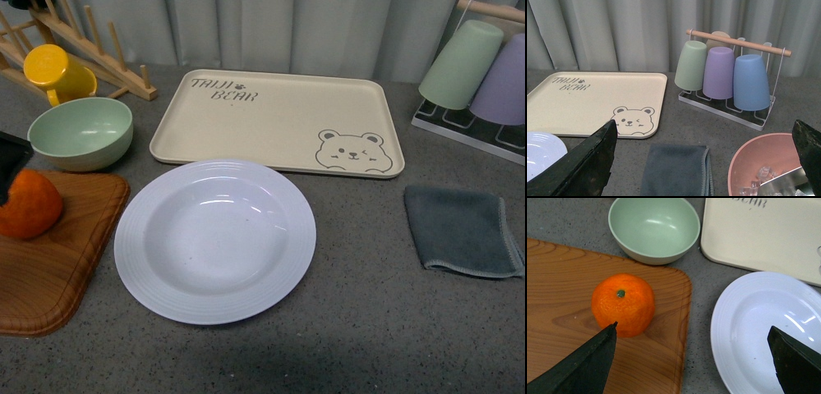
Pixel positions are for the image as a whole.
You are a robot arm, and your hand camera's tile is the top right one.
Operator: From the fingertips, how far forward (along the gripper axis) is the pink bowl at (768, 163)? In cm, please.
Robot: The pink bowl at (768, 163): 15.6 cm.
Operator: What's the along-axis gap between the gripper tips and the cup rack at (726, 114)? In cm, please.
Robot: About 33.5 cm, forward only.
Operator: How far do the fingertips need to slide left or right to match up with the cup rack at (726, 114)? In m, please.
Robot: Estimate: 0.097 m to the right.
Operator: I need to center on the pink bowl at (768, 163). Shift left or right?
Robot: Right, judging by the image.
